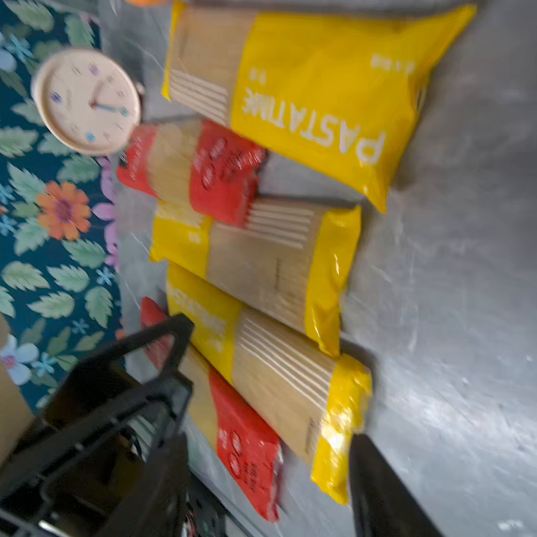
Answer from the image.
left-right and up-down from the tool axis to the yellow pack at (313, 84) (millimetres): right: 32, up: 88
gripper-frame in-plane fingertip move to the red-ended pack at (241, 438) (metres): left: 0.02, down: 0.17
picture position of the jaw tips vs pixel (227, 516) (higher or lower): higher
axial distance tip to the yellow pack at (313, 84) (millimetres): 161
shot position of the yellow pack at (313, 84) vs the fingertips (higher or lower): higher
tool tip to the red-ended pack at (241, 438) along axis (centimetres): 13
